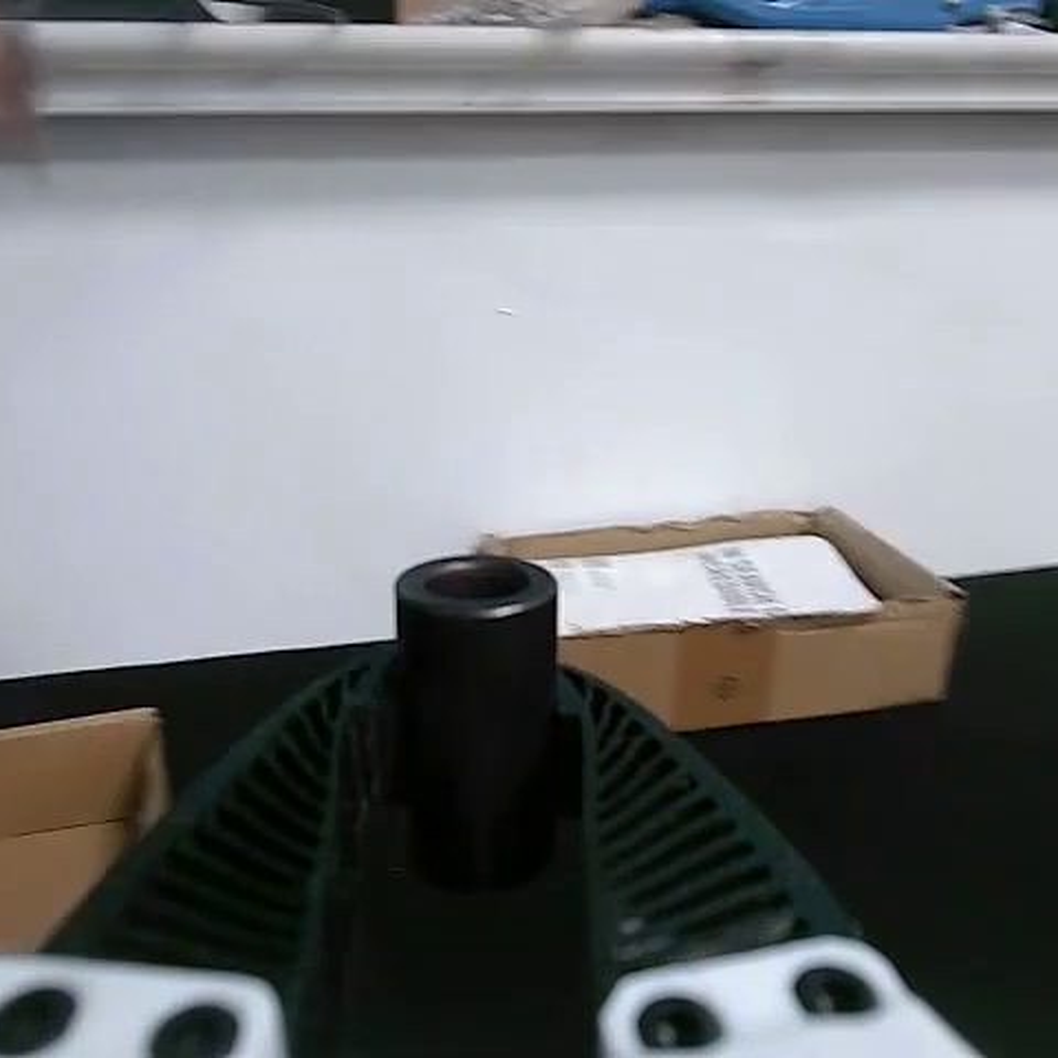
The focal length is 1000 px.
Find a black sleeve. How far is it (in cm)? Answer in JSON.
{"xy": [472, 629], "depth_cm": 11.5}
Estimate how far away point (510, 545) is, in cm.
48.2
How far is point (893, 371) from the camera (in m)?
0.508
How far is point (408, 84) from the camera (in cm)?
38.1
